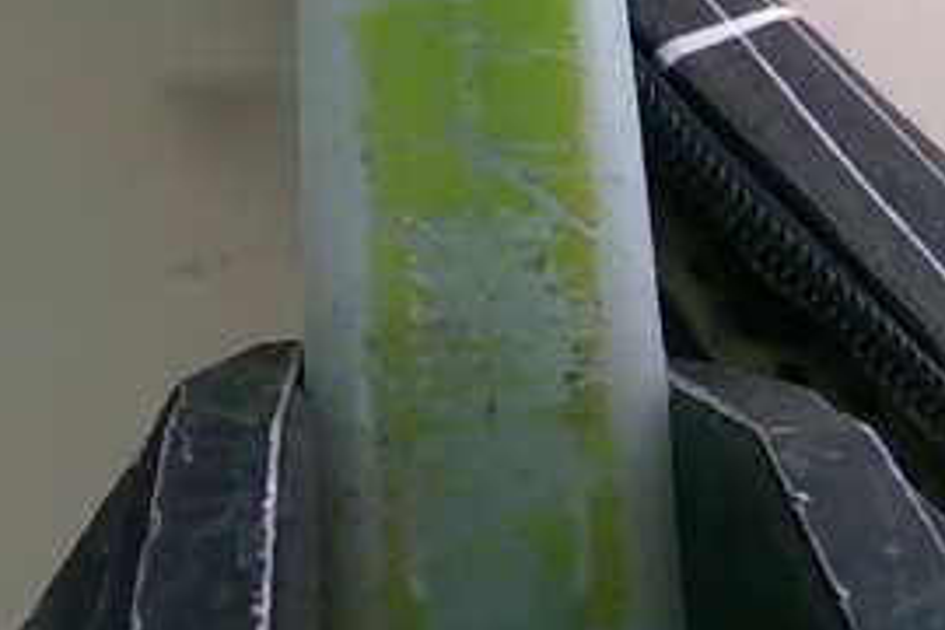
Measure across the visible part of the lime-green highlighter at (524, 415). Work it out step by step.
Physical size ≈ 2.3 cm
Edges: (317, 421), (667, 411)
Size in pixels = √((667 - 317)² + (421 - 411)²) = 350 px
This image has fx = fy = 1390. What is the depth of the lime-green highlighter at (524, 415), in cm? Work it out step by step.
Depth = focal length × physical size / size in pixels = 1390 × 2.3 / 350 = 9.1 cm
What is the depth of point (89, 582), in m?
0.068
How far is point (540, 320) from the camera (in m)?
0.090
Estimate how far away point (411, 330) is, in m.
0.090
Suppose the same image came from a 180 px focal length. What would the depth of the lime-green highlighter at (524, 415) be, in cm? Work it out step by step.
Depth = focal length × physical size / size in pixels = 180 × 2.3 / 350 = 1.2 cm
